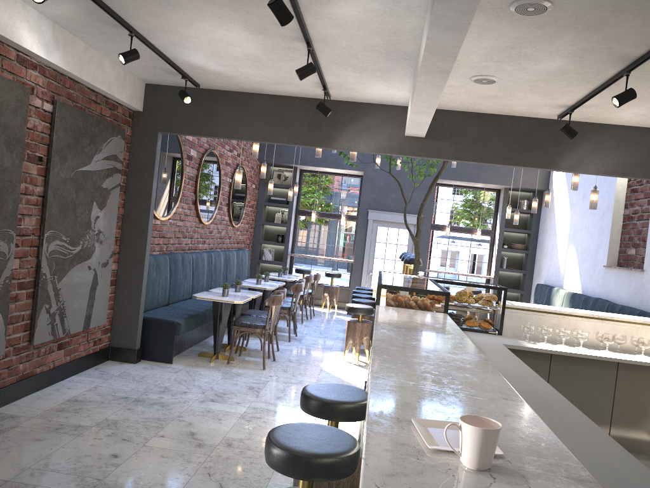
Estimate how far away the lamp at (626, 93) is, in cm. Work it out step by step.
Edges: (630, 73), (612, 102)
True size ≈ 24.3 cm
Size in pixels = √((630 - 612)² + (102 - 73)²) = 34 px
Focal length ≈ 560 px
Distance = focal length · true size / size in pixels = 560 · 24.3 / 34 = 400.2 cm
